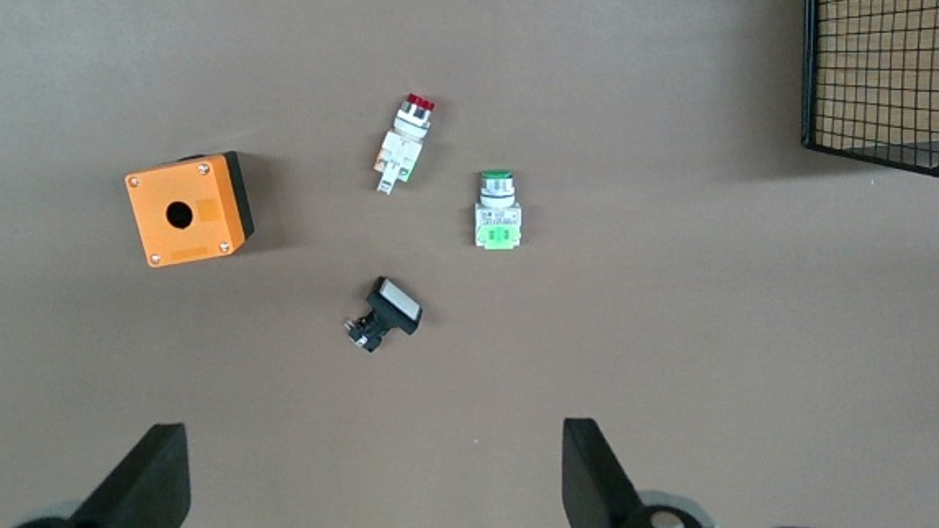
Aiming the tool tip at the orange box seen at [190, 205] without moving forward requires 17 cm to the left and 2 cm up.
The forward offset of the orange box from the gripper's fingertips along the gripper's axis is 34 cm.
